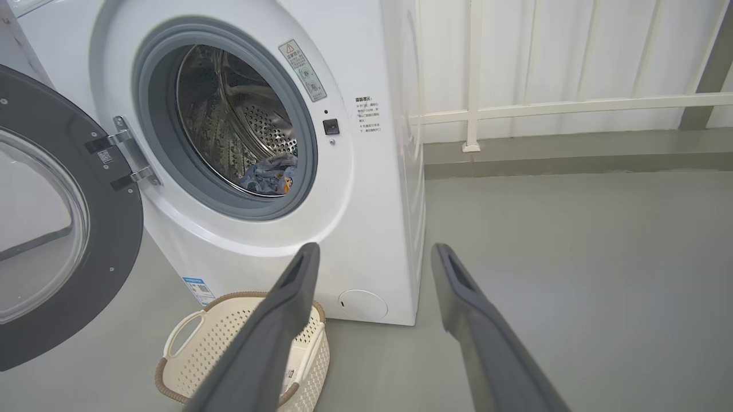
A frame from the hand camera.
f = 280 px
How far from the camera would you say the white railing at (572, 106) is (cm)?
About 100.3cm.
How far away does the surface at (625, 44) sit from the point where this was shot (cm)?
The surface at (625, 44) sits about 89.4cm away.
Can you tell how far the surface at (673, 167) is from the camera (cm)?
It's about 94.3cm away.
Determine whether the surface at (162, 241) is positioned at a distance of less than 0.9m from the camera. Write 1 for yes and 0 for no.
1
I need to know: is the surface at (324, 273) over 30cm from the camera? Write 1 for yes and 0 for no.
1
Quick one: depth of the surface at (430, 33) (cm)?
98.3cm, roughly.
